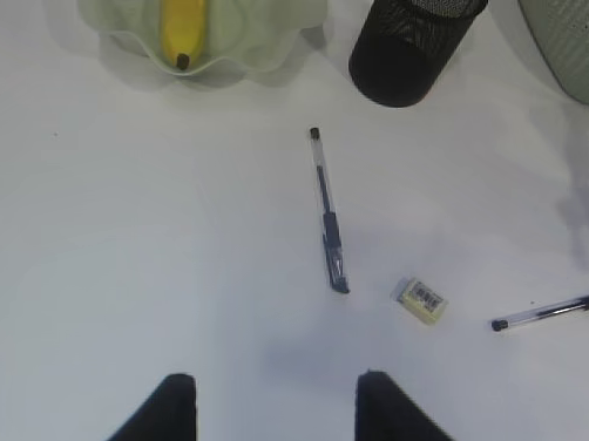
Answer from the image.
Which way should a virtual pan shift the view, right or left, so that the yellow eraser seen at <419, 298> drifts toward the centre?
right
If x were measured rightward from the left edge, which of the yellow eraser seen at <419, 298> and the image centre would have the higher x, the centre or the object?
the object
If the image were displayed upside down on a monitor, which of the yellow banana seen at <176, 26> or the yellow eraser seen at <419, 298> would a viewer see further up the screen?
the yellow eraser
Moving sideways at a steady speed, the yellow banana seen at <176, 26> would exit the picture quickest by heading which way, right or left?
left
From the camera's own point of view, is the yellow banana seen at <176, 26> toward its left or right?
left
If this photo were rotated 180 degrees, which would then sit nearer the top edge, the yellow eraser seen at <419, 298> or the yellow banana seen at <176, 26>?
the yellow eraser
